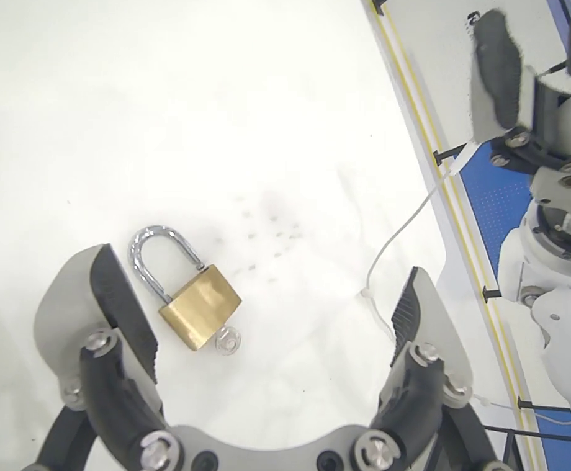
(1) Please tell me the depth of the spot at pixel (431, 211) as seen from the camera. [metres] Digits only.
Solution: 0.57
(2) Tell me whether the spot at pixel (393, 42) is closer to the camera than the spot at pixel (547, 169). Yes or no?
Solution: No
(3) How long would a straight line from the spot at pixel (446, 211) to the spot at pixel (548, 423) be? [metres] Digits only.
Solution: 3.01
